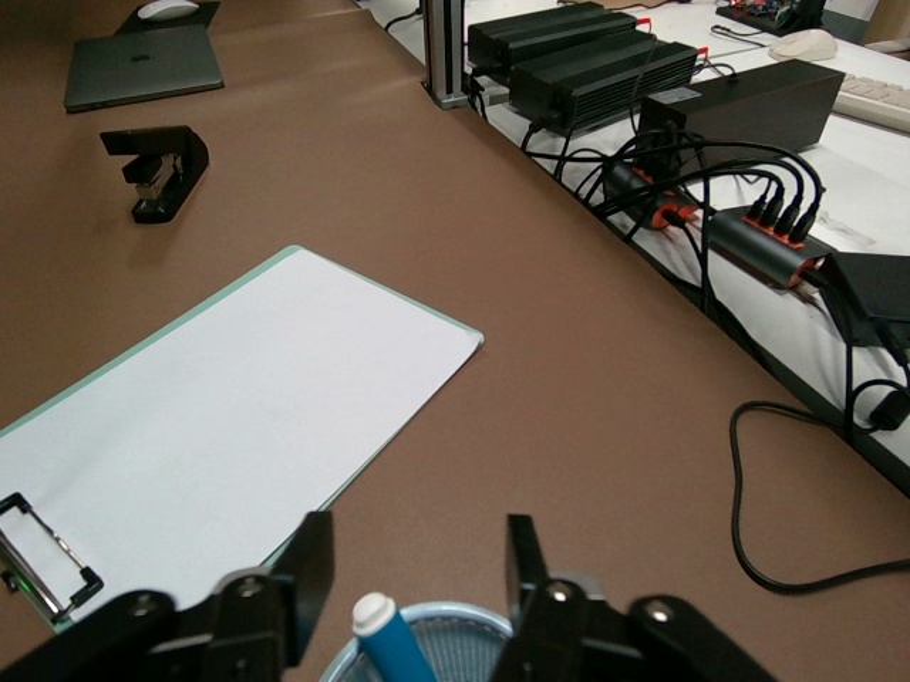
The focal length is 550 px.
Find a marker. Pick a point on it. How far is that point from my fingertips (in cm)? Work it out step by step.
Where the fingertips would meet: at (422, 543), depth ≈ 16.4 cm
Marker: at (387, 641), depth ≈ 16.1 cm
Ahead = object depth − fingertip depth = 16.1 − 16.4 = -0.3 cm
Right of the fingertips ≈ -1.0 cm
Down from the fingertips ≈ 2.8 cm
Straight-line distance = √(ahead² + right² + down²) = √((-0.3)² + (-1.0)² + 2.8²) = 3.0 cm
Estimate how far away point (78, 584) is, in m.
0.293
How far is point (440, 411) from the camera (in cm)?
37.9
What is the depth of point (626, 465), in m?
0.346
